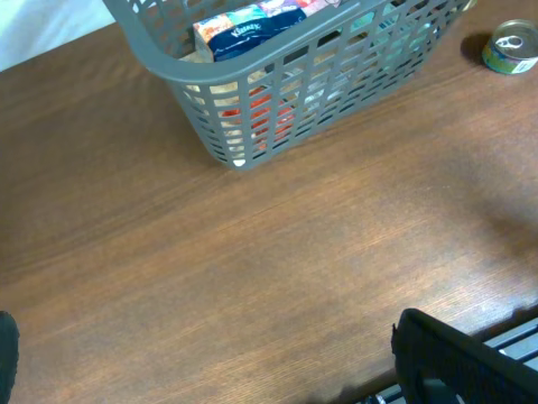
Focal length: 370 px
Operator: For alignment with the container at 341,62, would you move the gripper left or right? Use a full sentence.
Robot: Compared with the jaws, the container at 341,62 is off to the right.
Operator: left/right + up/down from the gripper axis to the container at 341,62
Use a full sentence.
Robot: The in-plane displacement from the gripper axis to the container at 341,62 amounts to 12.7cm right and 3.7cm up.
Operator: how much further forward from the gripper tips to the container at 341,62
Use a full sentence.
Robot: The approach-axis offset between the TCP and the container at 341,62 is 33.2cm.
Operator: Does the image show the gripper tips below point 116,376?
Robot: No.
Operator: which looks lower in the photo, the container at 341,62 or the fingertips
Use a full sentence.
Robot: The fingertips are lower in the photo.
